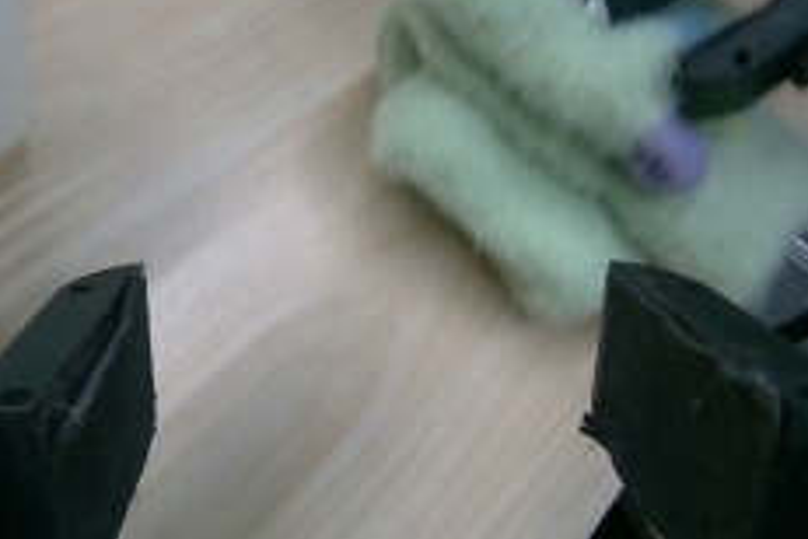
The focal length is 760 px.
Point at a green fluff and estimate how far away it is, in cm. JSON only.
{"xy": [526, 89], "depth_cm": 15.0}
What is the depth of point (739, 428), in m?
0.07
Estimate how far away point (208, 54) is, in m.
0.19
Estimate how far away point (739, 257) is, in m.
0.15
